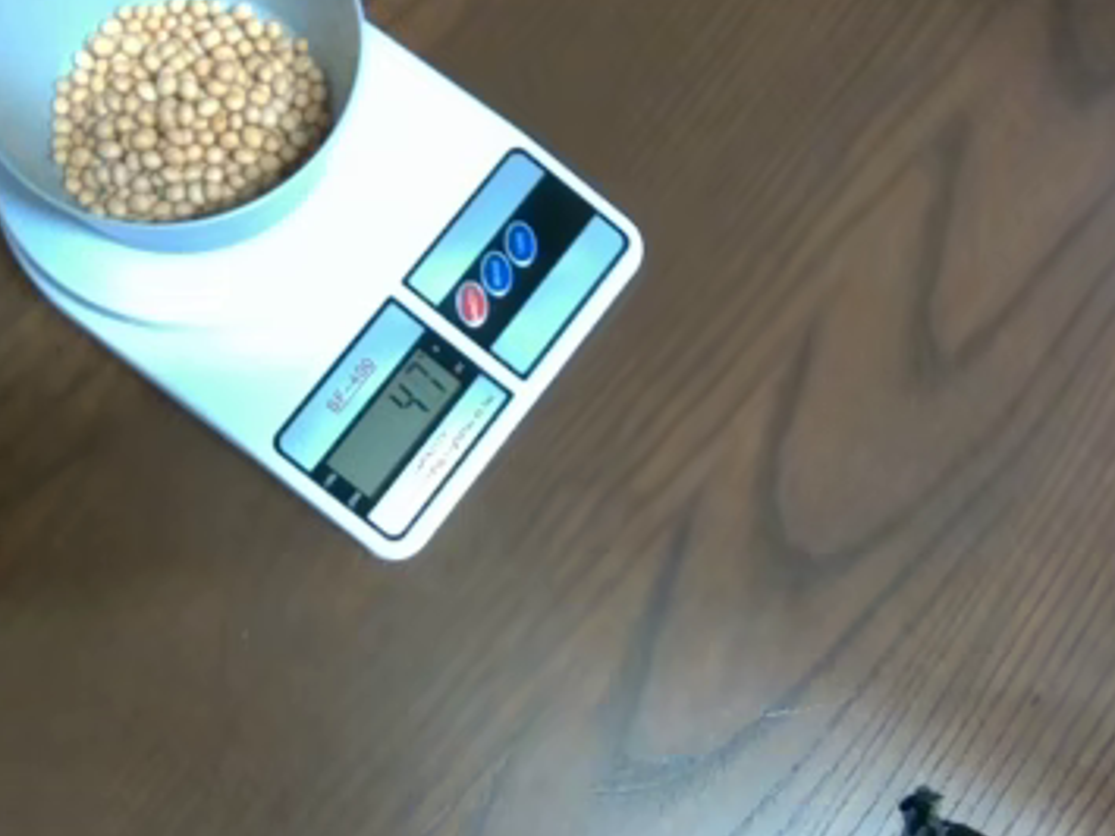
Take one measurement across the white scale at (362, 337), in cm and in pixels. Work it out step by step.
Real span ≈ 15.2 cm
Edge pixels: (174, 395), (427, 66)
Apparent span = √((427 − 174)² + (395 − 66)²) = 415 px
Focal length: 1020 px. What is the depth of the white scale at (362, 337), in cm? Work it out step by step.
Distance from the camera = focal length × real span / apparent span = 1020 × 15.2 / 415 = 37.4 cm
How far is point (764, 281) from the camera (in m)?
0.39
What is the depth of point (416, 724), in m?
0.35
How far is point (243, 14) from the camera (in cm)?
34.8
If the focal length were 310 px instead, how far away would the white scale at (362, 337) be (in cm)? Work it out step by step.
Distance from the camera = focal length × real span / apparent span = 310 × 15.2 / 415 = 11.4 cm
